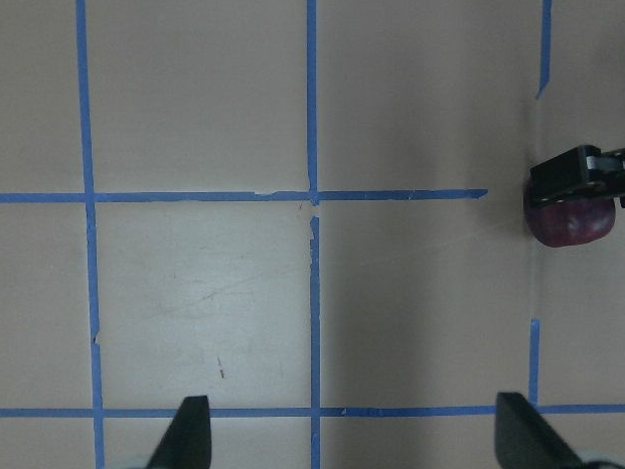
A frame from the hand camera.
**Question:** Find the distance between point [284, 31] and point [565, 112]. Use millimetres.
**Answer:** ~305 millimetres

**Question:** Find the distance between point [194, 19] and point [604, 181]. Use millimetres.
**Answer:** ~415 millimetres

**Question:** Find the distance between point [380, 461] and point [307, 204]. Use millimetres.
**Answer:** ~297 millimetres

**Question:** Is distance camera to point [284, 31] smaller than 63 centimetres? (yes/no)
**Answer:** yes

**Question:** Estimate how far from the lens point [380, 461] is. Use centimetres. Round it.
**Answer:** ~52 centimetres

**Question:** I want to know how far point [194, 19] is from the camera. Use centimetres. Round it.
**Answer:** ~48 centimetres

